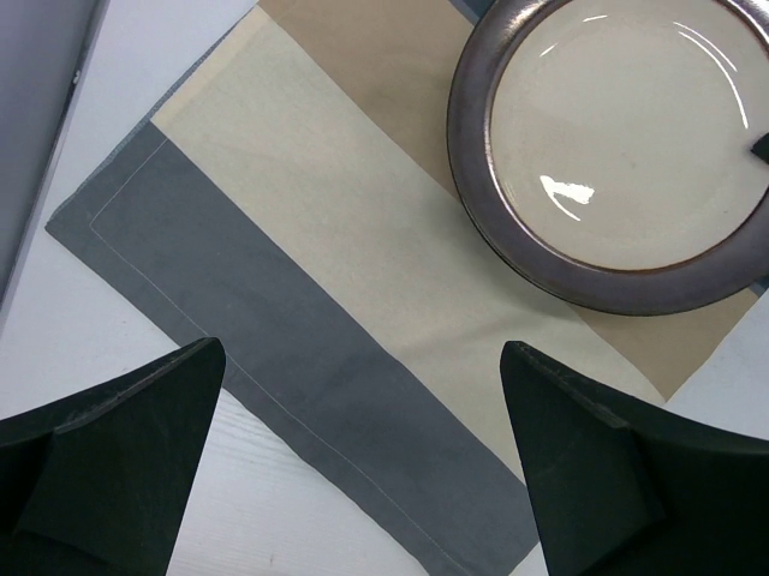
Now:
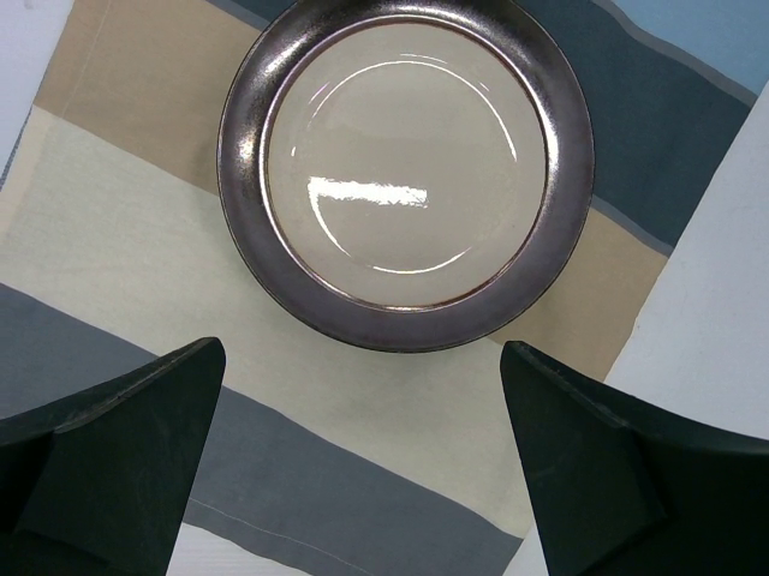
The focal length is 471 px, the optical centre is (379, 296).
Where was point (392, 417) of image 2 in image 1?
[469, 364]
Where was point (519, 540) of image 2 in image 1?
hidden
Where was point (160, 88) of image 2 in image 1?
[361, 26]
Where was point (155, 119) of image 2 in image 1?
[349, 48]
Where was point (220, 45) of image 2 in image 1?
[421, 9]
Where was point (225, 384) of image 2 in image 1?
[330, 289]
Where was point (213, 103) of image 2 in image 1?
[400, 51]
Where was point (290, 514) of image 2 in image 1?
[347, 430]
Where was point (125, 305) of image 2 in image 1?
[268, 191]
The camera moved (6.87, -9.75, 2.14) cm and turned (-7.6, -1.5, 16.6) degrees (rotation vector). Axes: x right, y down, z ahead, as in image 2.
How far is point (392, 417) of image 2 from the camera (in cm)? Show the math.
Match in image 1: (469, 364)
Lens distortion: small
Without the rotation = (469, 364) rotated by (7.6, 1.5, -16.6) degrees = (488, 272)
Disparity in y = 272 - 417 = -145 px
Pixels from centre = 272 - 296 = -24 px
Depth = (focal length * move down - pixels from centre * move ahead) / disparity = (471 * (-9.75) - (-24) * 2.14) / (-145) = (-4592.25 - (-51.36)) / (-145) = -4540.89 / (-145) = 31.3 cm
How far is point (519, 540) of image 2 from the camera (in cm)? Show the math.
Match in image 1: hidden, so can't triangulate
Depth by eye ≈ 32.9 cm
